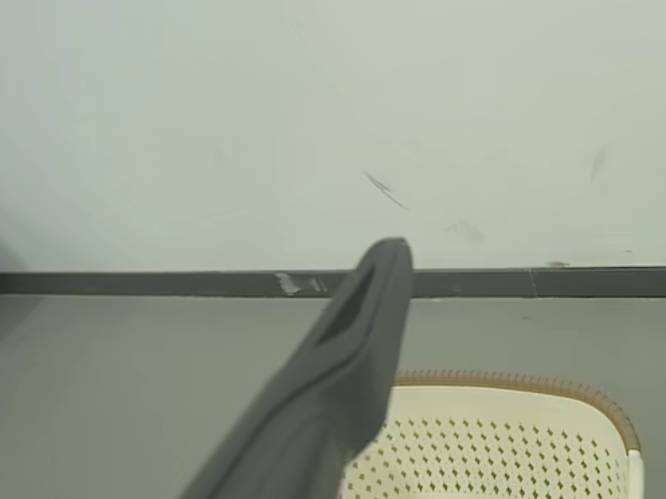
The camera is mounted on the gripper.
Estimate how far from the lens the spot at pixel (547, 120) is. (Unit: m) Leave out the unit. 0.618
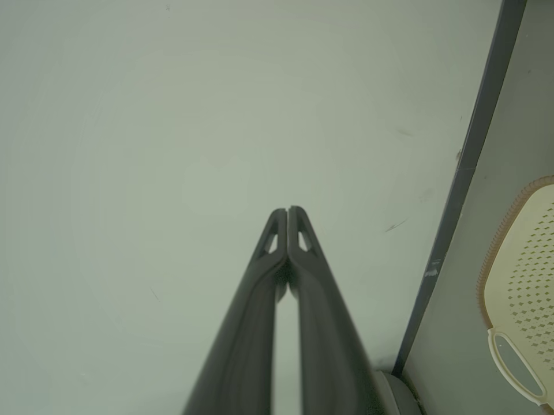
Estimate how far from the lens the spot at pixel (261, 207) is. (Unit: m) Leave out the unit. 0.636
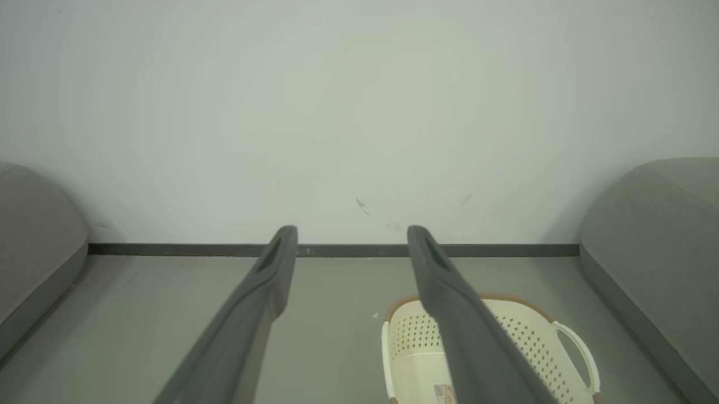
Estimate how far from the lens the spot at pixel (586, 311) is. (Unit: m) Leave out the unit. 0.621
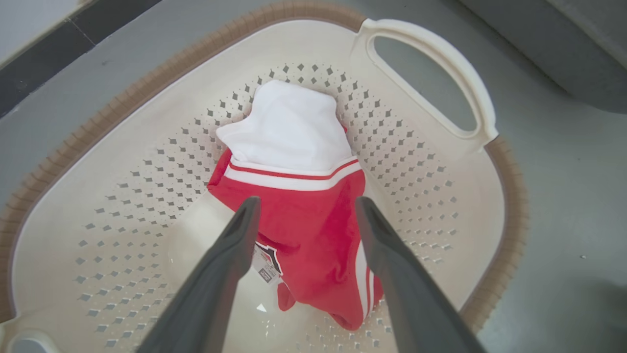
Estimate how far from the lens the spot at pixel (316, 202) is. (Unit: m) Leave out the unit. 0.183
